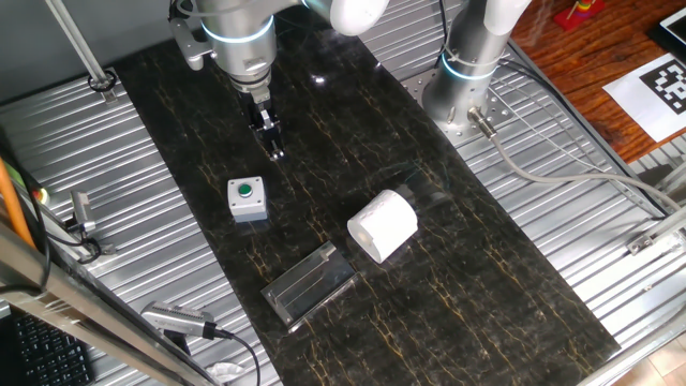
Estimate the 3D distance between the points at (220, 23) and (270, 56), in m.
0.108
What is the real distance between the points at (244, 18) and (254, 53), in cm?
6.6
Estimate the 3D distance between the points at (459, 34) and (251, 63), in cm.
48.6
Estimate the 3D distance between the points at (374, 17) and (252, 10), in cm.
16.1
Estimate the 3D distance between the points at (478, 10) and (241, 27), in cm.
49.0
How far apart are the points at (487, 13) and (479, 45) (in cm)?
8.8
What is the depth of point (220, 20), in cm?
64.7
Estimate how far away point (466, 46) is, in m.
1.010
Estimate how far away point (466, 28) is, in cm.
98.2
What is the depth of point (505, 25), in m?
0.952
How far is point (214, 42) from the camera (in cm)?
69.4
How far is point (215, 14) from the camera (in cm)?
63.9
